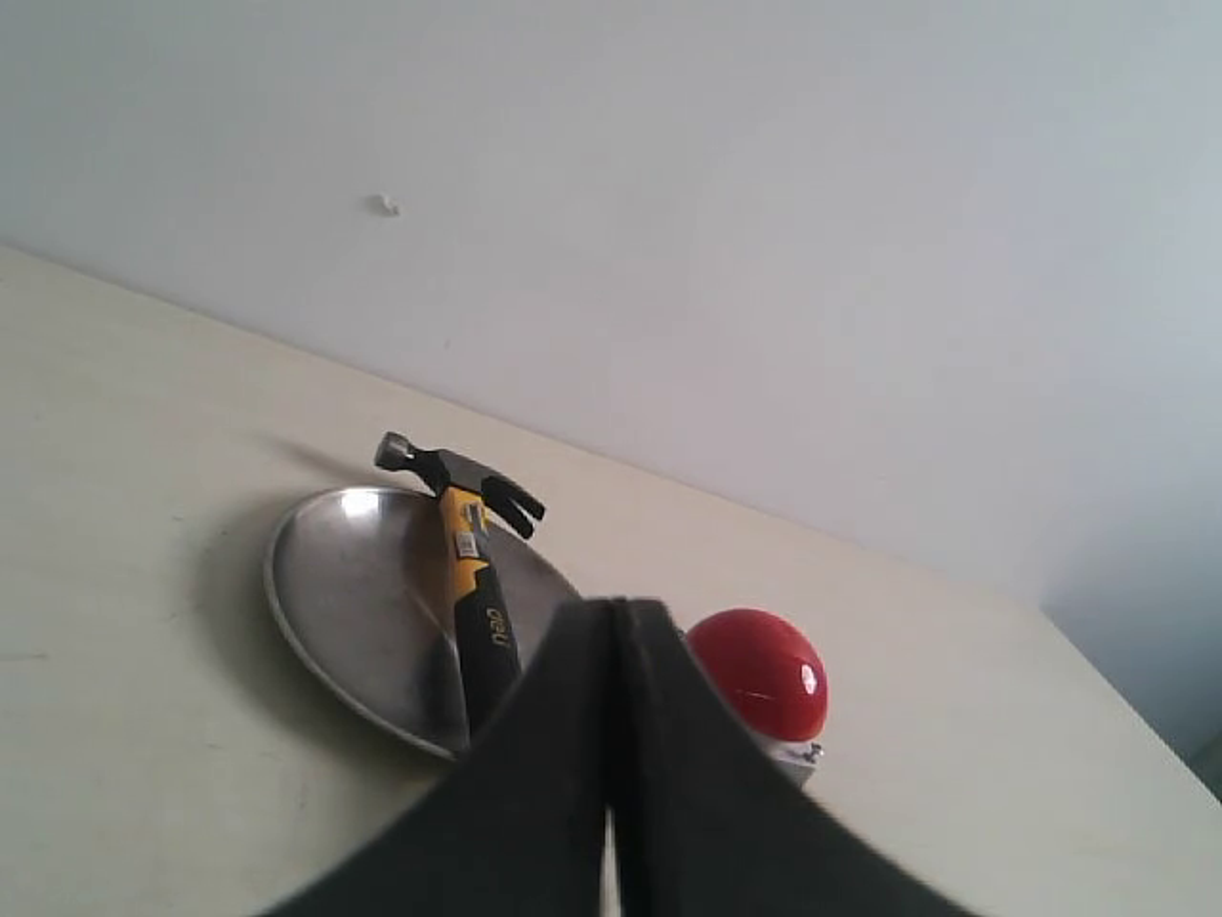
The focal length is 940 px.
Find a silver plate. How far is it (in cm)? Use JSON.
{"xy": [354, 568], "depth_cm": 49.6}
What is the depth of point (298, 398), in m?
0.625
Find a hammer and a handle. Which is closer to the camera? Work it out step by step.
Hammer: at (464, 486), depth ≈ 56.7 cm
Handle: at (489, 667), depth ≈ 43.6 cm
Depths: 43.6 < 56.7
Closer: handle
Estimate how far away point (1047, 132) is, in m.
0.724
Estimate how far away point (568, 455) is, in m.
0.769
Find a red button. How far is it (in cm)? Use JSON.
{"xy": [757, 658], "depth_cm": 52.4}
